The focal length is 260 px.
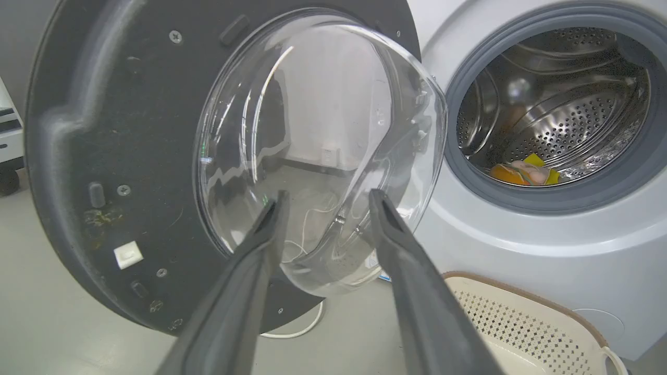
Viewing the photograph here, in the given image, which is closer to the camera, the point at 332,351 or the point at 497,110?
the point at 332,351

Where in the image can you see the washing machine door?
[115, 135]

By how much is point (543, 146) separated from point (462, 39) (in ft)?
1.708

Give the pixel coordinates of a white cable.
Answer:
[281, 336]

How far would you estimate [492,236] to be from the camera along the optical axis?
52.0 centimetres

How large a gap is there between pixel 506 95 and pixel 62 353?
1.338m

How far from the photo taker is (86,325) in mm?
643

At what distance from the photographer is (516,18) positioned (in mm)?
363

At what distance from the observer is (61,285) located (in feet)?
2.480

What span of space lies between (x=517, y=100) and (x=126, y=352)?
120.9cm

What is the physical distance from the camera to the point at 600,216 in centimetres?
41.8

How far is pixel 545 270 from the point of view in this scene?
0.481m

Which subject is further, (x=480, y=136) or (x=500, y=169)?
(x=480, y=136)

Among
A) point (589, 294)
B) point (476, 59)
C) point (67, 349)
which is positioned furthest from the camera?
point (67, 349)

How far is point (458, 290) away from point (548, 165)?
1.381 feet

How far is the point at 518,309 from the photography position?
0.517 metres

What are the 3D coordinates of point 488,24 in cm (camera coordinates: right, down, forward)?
(24.2, -24.5, 38.1)

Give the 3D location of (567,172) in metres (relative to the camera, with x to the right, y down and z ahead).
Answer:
(0.587, -0.026, 0.609)

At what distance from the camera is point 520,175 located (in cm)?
62.8
